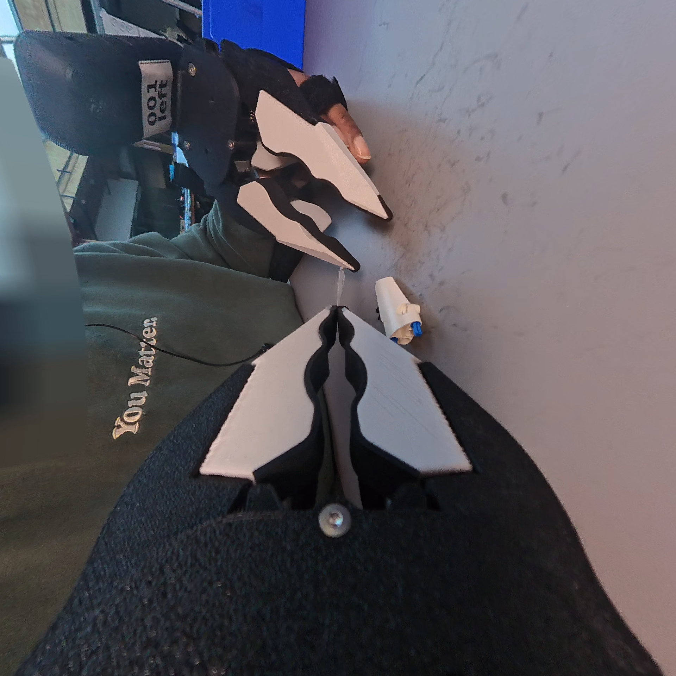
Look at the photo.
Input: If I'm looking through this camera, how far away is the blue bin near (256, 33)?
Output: Looks like 307 millimeters.
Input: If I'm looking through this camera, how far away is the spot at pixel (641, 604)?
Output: Looks like 88 millimeters.
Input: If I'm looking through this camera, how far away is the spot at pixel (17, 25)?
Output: Looks like 3937 millimeters.
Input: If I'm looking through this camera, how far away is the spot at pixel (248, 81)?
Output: Looks like 165 millimeters.
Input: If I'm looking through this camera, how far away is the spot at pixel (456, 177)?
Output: Looks like 148 millimeters.
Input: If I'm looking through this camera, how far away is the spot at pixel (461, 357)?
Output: Looks like 147 millimeters.
